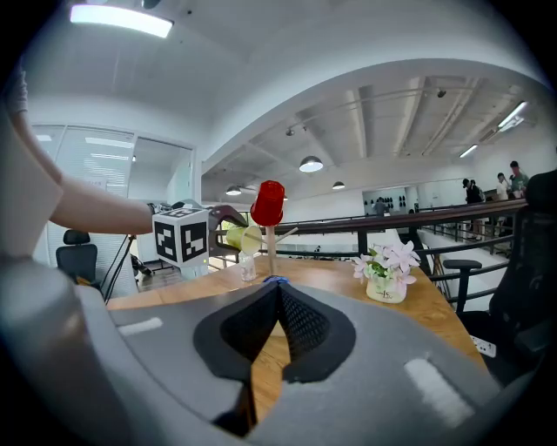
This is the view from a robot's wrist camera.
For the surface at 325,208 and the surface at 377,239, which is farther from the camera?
surface at 325,208
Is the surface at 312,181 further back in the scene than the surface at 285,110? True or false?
True
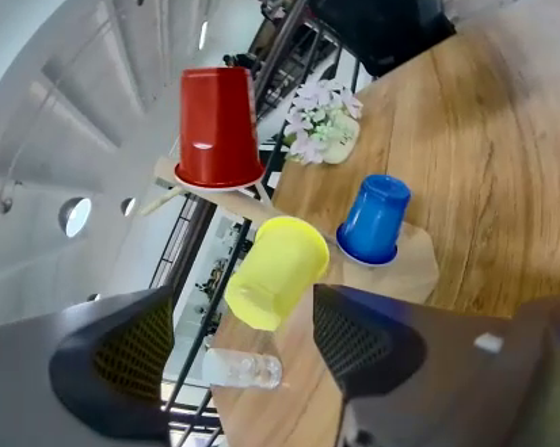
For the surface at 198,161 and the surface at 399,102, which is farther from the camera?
surface at 399,102
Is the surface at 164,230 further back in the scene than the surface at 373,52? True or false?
True
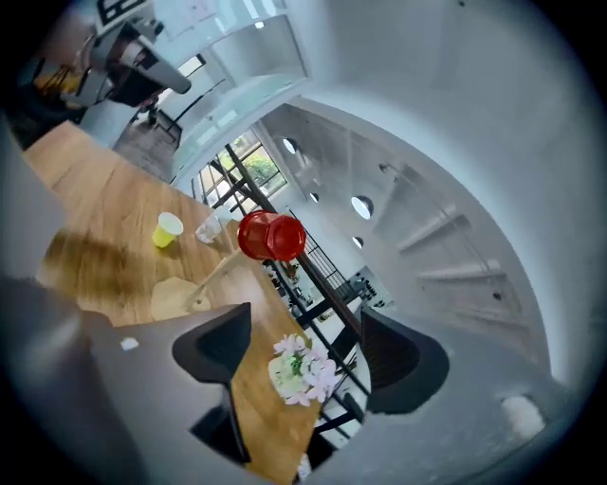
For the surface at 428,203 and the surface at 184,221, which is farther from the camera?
surface at 428,203
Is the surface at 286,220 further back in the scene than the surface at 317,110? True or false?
False
